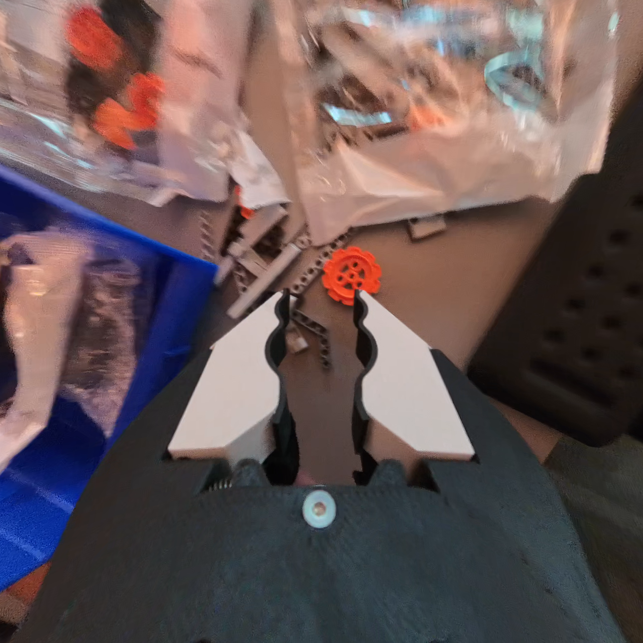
what is the distance from camera to pixel [404, 284] minus the distance to pixel [444, 630] Answer: Around 15.6 centimetres.
what is the distance from camera to pixel [578, 198] minus the distance to pixel [449, 405] Answer: Around 9.2 centimetres.
what is the distance from camera to pixel [380, 255] minus the distance to pixel [422, 182] Answer: Around 3.1 centimetres.
From the camera, how far is pixel [34, 406]? Answer: Around 16.9 centimetres.
